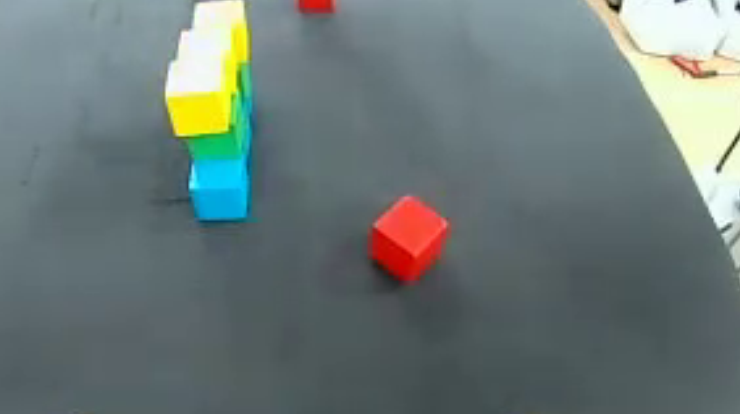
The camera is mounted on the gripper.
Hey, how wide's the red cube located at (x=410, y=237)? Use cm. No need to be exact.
4 cm
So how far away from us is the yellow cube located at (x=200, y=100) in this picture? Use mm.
280 mm
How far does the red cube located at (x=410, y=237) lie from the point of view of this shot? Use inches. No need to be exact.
11 in
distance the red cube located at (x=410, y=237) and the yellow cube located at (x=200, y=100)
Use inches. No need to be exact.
5 in
